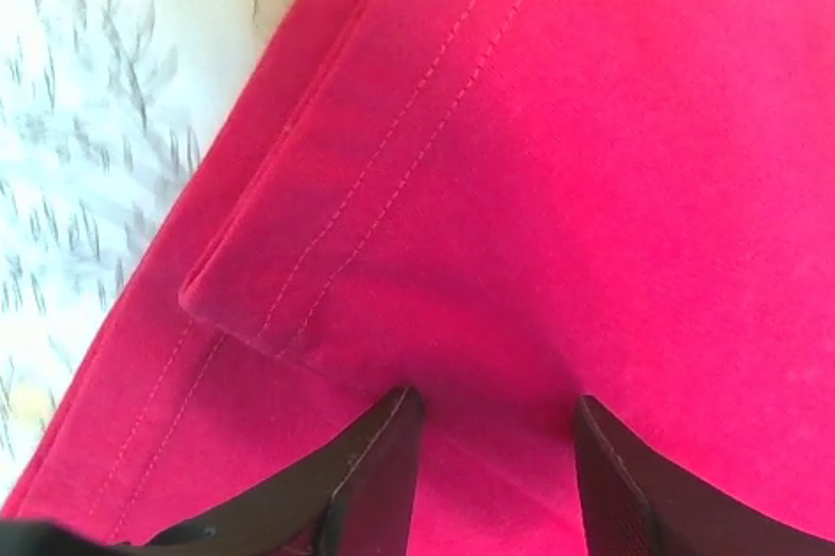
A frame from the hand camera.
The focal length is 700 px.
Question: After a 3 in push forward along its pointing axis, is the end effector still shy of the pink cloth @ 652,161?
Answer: No

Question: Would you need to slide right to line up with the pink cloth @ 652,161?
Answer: Yes

